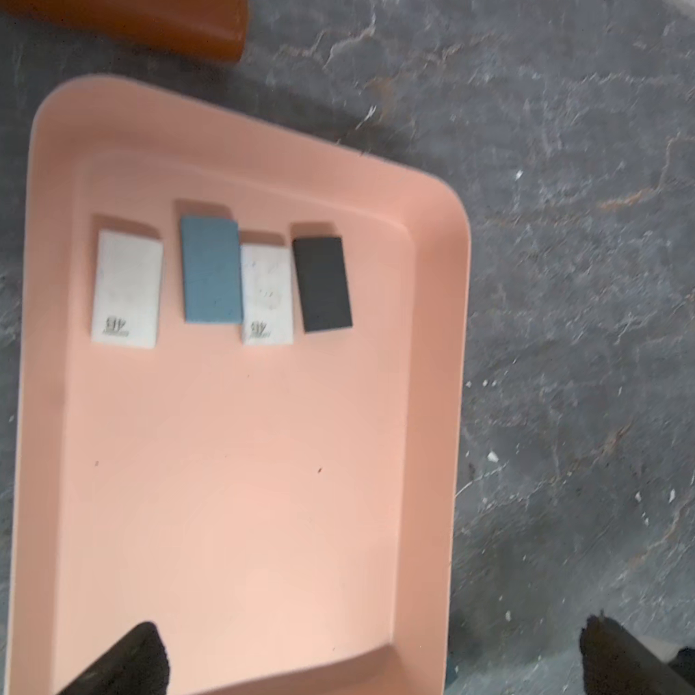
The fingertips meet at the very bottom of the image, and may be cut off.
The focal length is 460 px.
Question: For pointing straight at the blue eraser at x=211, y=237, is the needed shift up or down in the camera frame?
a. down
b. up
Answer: b.

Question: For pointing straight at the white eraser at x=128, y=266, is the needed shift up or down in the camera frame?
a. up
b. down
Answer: a.

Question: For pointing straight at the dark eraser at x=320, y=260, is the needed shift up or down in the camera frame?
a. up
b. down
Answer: a.

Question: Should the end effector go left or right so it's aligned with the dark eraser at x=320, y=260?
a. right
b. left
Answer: b.

